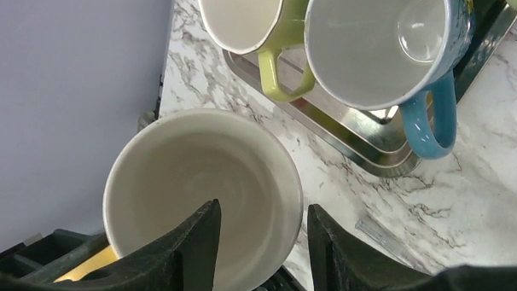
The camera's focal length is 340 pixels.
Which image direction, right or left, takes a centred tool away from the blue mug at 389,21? left
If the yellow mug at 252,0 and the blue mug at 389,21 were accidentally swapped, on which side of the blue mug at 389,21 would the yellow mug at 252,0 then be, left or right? right
